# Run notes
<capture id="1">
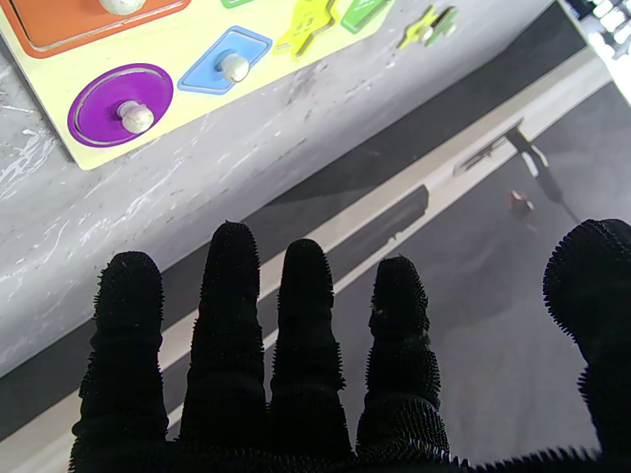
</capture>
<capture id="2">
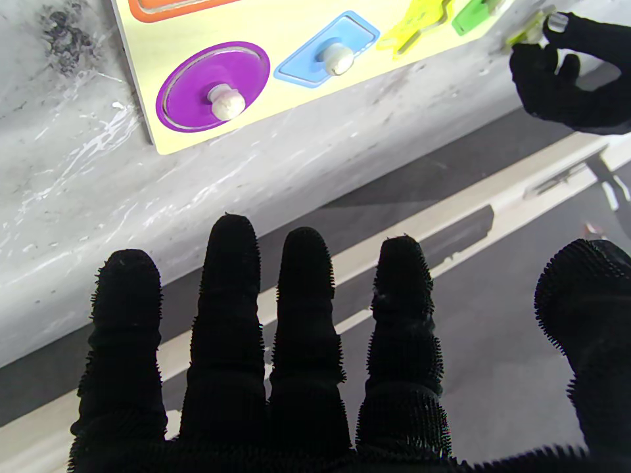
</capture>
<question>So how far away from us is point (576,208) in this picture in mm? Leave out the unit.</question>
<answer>668</answer>
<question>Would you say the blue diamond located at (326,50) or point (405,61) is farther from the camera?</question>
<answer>point (405,61)</answer>
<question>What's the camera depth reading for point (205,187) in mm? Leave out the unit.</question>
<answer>240</answer>
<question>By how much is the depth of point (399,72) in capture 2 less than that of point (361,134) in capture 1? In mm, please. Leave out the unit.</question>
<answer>327</answer>
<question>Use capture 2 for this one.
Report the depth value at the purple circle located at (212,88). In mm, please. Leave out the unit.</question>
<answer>140</answer>
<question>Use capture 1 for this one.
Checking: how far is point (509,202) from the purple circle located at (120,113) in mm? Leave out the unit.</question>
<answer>736</answer>
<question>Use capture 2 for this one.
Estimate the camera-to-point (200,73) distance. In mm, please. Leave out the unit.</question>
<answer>129</answer>
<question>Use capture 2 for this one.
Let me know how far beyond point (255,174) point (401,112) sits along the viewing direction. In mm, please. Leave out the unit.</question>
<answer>58</answer>
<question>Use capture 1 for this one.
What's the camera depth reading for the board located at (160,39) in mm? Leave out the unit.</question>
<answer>139</answer>
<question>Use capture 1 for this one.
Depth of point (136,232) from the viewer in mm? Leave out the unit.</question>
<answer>300</answer>
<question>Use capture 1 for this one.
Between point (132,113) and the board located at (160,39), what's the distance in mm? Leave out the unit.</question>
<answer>34</answer>
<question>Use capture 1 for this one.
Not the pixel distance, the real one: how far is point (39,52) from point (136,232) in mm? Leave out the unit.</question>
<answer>208</answer>
